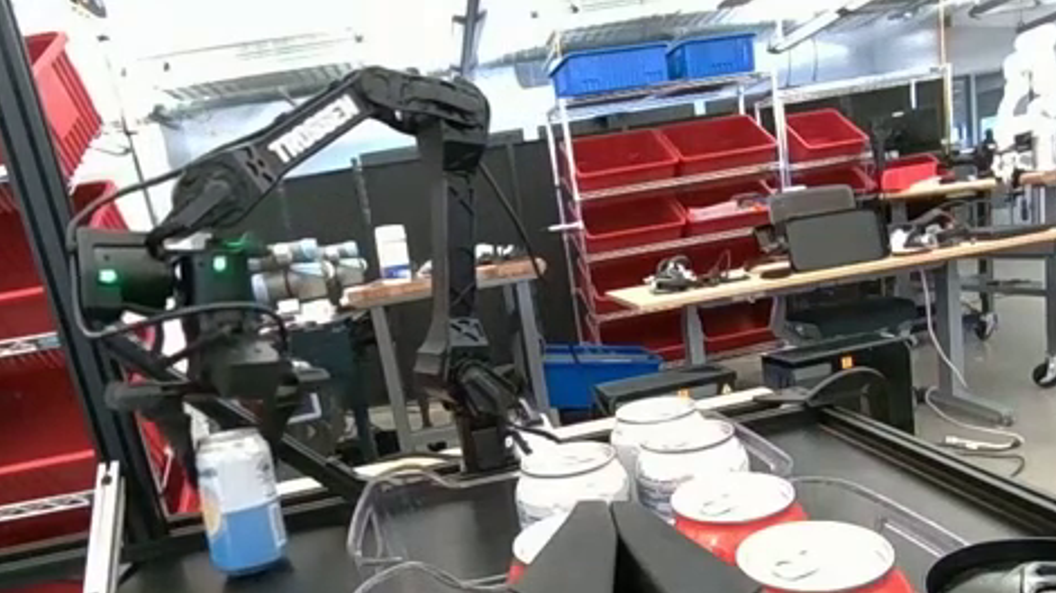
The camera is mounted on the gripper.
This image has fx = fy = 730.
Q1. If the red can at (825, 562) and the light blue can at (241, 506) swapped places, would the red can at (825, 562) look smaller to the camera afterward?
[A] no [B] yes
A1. [B] yes

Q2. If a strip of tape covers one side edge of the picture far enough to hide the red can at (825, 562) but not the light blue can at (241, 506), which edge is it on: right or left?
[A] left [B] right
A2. [B] right

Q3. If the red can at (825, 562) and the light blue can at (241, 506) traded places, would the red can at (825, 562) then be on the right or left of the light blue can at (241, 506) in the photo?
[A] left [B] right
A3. [A] left

